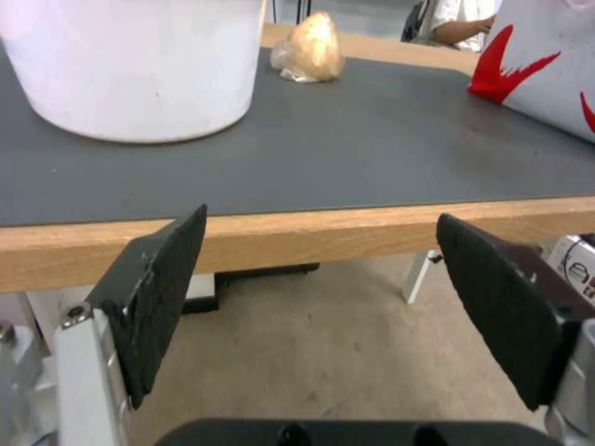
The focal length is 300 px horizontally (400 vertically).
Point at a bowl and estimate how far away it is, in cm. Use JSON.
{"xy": [136, 69], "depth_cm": 19.5}
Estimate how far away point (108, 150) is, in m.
0.216
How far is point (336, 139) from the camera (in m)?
0.288
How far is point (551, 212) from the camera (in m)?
0.261
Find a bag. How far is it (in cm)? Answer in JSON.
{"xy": [545, 69], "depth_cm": 41.0}
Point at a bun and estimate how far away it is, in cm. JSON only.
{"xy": [313, 46], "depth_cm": 38.4}
